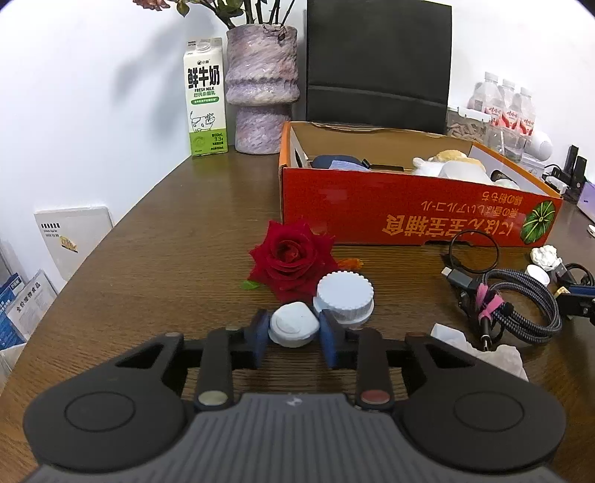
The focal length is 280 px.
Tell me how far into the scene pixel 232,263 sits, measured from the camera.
22.5cm.
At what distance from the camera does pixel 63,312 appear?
16.7cm.
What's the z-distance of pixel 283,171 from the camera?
20.1cm.
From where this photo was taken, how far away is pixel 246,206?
30.9cm.
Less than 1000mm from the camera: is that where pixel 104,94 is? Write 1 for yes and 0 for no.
1
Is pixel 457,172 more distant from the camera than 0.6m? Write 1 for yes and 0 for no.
0
